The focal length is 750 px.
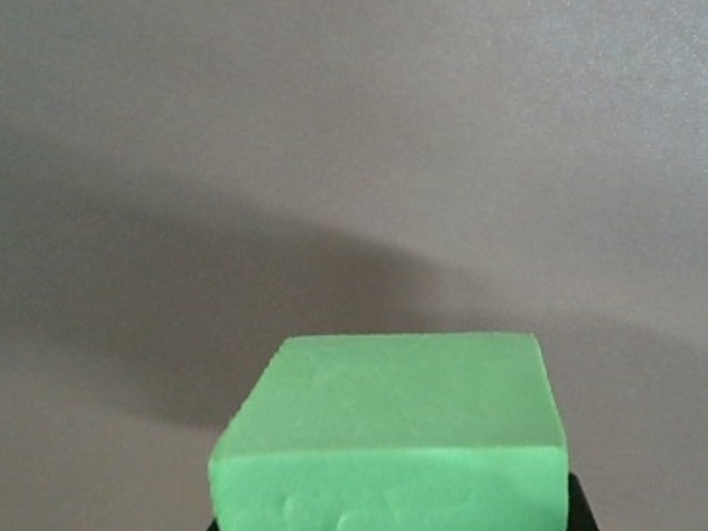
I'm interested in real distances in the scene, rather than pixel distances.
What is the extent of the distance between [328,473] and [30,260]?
0.147m

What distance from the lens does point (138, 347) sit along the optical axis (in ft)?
0.792

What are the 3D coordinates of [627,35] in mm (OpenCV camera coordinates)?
(76, -64, 199)

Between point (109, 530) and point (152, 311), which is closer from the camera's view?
point (152, 311)

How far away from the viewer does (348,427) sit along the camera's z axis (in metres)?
0.131

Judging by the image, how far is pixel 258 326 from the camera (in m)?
0.237

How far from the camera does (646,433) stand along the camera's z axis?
0.795 ft

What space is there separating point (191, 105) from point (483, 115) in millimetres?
82

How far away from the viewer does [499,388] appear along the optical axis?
0.465 feet

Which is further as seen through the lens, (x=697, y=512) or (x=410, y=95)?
(x=697, y=512)

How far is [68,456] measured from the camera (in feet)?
0.841

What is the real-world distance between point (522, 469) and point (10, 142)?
6.80 inches

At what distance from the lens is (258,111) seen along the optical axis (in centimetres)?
21.4

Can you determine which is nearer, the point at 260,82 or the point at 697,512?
the point at 260,82

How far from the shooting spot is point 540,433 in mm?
123

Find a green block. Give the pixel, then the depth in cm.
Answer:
(388,481), 12.2 cm

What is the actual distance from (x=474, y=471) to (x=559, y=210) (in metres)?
0.117

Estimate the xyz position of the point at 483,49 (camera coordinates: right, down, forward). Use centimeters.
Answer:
(3.6, -6.0, 20.4)
